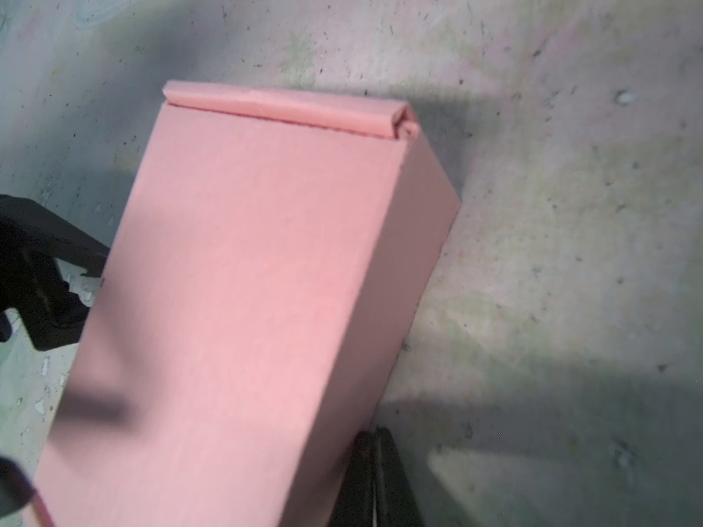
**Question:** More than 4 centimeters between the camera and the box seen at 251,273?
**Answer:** yes

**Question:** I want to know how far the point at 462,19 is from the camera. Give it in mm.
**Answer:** 109 millimeters

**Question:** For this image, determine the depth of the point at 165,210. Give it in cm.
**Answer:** 11 centimeters

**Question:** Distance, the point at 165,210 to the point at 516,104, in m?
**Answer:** 0.12 meters

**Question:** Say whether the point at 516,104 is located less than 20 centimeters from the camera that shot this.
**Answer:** yes

